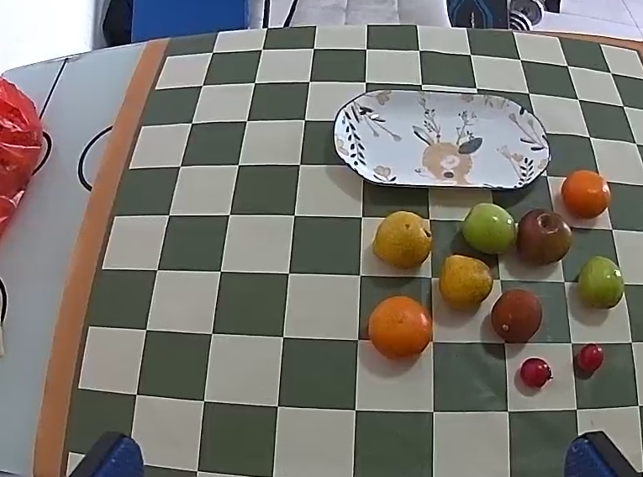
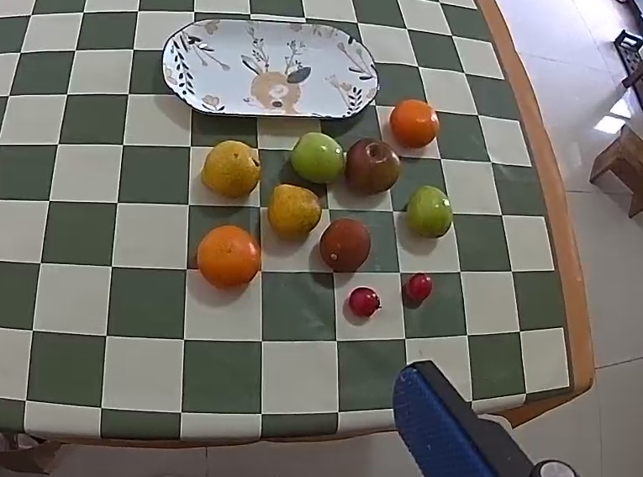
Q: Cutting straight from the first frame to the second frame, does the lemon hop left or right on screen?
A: left
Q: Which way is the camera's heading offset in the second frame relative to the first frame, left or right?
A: right
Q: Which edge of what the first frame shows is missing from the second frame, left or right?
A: left
